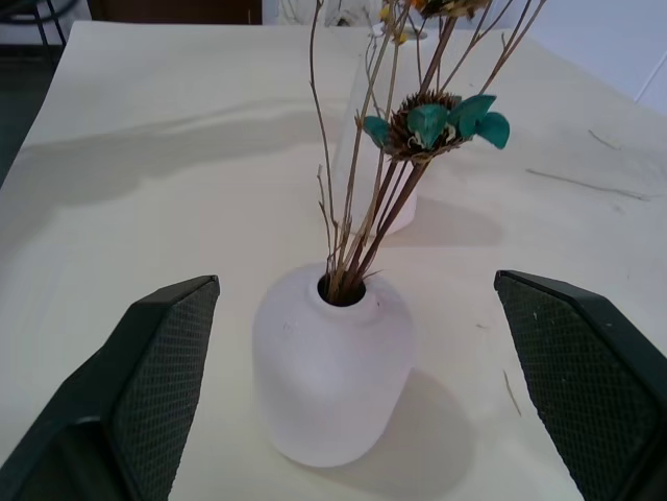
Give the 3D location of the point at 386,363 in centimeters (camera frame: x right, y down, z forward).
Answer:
(2.3, 4.3, 15.6)

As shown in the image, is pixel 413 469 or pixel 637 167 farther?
pixel 637 167

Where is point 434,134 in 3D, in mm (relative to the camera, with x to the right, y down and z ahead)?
(30, -33, 116)

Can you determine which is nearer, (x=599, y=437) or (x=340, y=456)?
(x=599, y=437)

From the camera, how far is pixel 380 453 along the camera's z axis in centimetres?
21.0

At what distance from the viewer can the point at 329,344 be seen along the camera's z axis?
0.499 feet

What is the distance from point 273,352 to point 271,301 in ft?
0.073

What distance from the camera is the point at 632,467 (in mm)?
60

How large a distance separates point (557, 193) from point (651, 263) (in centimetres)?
10.3

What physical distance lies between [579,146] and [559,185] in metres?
0.108

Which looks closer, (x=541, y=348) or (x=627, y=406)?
(x=627, y=406)

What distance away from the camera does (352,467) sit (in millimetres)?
203

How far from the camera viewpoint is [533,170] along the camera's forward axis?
43.0 centimetres

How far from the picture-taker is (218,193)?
13.90 inches

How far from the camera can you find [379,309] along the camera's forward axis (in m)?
0.159

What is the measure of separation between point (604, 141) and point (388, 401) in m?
0.500

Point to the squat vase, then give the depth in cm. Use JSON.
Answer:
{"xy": [331, 377], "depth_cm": 15.2}

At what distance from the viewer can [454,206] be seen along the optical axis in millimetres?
370
